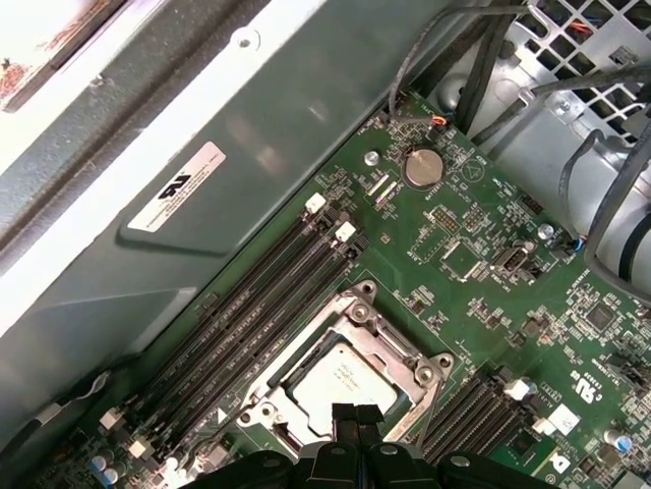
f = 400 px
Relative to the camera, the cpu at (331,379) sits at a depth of 8.1 inches.
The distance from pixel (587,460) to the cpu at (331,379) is 5.6 inches.
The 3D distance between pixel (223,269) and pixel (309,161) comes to 3.0 inches.
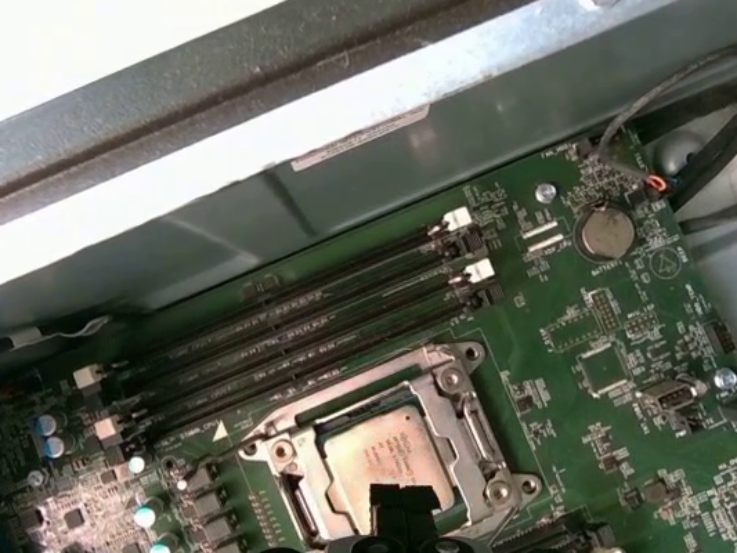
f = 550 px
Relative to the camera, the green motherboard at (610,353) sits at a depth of 8.5 inches.
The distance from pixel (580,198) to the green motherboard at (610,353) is 2.5 inches.
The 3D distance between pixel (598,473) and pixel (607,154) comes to 5.0 inches.
